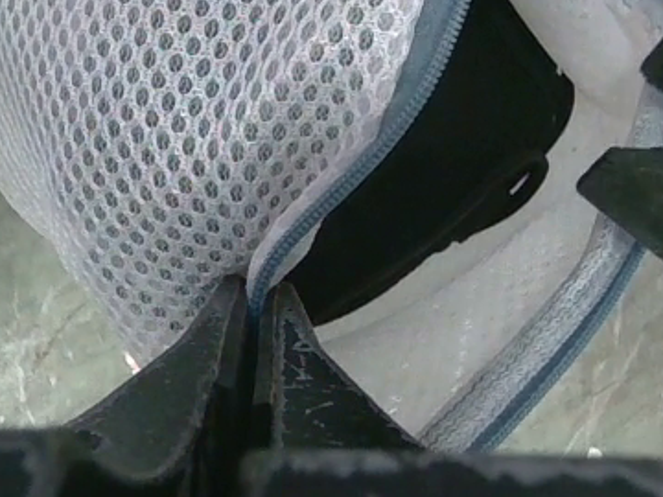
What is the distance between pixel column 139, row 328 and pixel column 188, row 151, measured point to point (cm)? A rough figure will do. 4 centimetres
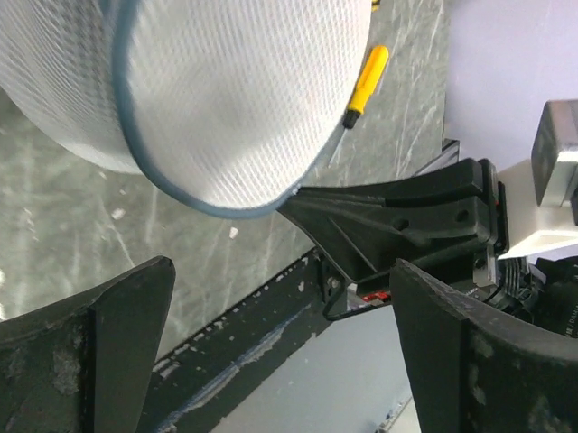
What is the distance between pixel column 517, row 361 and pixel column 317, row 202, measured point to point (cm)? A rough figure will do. 18 centimetres
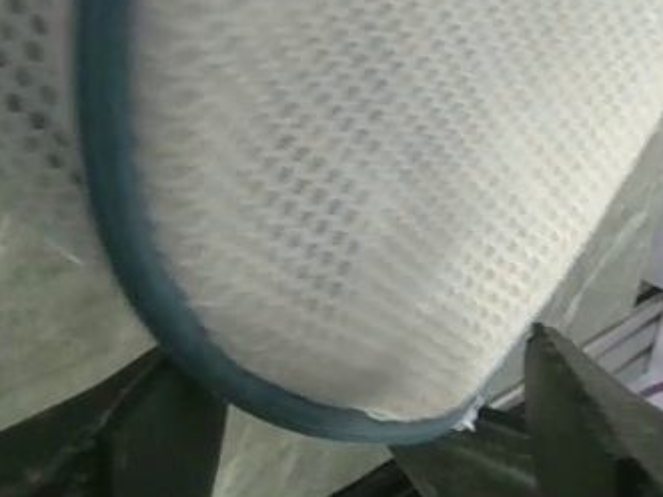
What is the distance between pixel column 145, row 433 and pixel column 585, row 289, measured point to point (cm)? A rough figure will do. 47 centimetres
